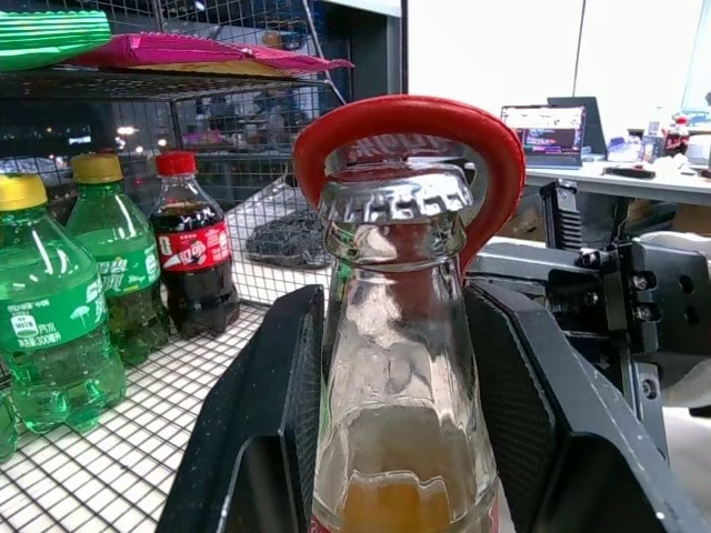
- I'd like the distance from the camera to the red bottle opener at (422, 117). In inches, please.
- The estimated depth of the red bottle opener at (422, 117) from the camera is 3.2 inches.
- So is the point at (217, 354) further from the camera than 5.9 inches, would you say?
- Yes.
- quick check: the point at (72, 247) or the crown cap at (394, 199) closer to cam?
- Of the point at (72, 247) and the crown cap at (394, 199), the one in front from the camera's view is the crown cap at (394, 199).
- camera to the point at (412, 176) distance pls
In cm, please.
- The z-distance from the camera to the point at (412, 176) is 8.0 centimetres.
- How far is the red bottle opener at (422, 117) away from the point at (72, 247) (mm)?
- The 3D distance between the red bottle opener at (422, 117) and the point at (72, 247) comes to 264 millimetres.
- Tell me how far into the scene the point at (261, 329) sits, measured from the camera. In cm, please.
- In camera coordinates, the point at (261, 329) has a depth of 8.4 centimetres.
